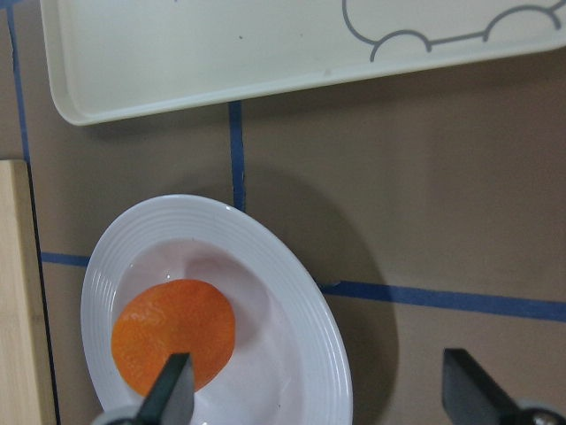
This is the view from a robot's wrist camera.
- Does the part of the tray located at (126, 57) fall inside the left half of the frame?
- yes
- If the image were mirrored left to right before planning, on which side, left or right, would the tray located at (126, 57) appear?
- right
